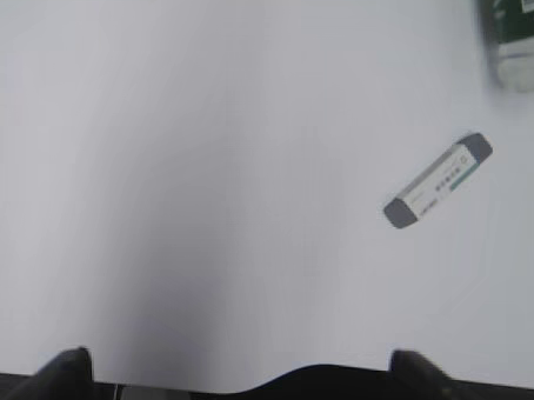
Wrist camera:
If this picture were projected onto a translucent screen, which side would the eraser be on for someone watching from behind it: right or left?
Answer:
left
Taking x to grow rightward, would the offset dx = x_centre - x_object for the eraser be positive or negative?
Answer:
negative
